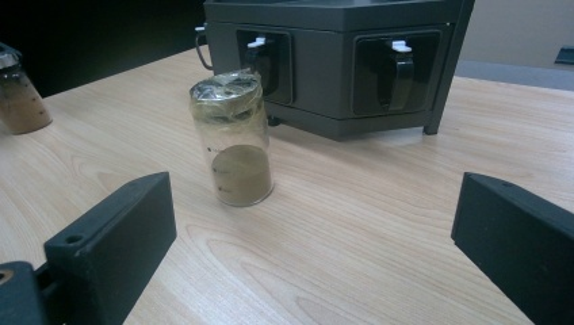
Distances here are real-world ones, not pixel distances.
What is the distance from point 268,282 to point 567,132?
358 millimetres

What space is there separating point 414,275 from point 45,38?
2.804ft

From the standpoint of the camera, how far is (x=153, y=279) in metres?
0.207

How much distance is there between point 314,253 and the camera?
21.6 cm

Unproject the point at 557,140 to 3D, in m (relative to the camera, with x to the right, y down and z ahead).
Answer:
(0.284, -0.023, 0.307)

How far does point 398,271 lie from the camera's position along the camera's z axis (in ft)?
0.650

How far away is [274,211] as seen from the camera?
0.835ft

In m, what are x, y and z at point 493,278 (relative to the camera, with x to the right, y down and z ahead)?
(0.059, 0.033, 0.083)

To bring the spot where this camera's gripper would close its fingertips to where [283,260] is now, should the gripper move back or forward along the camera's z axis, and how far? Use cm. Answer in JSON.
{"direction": "forward", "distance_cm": 10.0}

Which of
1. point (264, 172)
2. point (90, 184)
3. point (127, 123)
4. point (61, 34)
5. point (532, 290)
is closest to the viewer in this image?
point (532, 290)

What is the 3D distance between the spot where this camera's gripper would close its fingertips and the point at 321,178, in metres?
0.178

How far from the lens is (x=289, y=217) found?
0.813 feet

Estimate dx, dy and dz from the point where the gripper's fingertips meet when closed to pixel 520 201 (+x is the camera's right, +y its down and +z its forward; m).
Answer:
(0.051, 0.003, -0.037)

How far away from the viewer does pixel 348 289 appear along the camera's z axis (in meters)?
0.191

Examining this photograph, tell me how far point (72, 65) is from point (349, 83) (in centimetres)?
71.2

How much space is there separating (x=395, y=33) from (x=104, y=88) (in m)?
0.550

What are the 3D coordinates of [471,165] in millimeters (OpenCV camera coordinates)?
(180, 4, 285)

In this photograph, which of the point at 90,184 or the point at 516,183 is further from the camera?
the point at 90,184

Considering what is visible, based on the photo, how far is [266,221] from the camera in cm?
24.6

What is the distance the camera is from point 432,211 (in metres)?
0.240

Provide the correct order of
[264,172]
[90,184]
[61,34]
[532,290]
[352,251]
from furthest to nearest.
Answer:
[61,34] → [90,184] → [264,172] → [352,251] → [532,290]

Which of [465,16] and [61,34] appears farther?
[61,34]

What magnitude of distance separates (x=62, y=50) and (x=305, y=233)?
2.510ft

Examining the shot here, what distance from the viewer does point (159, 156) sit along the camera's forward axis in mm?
344

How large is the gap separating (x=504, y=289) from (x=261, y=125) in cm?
18.9

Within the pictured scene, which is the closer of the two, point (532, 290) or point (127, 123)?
point (532, 290)

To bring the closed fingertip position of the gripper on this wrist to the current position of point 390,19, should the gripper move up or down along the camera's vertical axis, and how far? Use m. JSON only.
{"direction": "up", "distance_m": 0.134}
